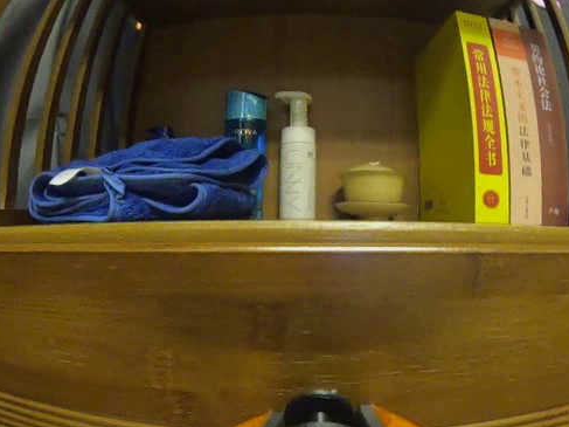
Let me know the depth of the white pump bottle at (297, 158).
(1) 1.029 meters
(2) 0.485 meters

2

Let me know the depth of the saucer at (373, 208).
(1) 3.879 meters
(2) 1.882 meters
(3) 0.443 meters
(4) 0.913 meters

3

Let me know the depth of the teal tube at (245, 121).
(1) 0.312 meters
(2) 0.208 meters
(3) 0.138 meters
(4) 0.469 meters

4

Let me know the depth of the folded blue towel at (150, 181).
(1) 0.259 meters
(2) 0.178 meters

1

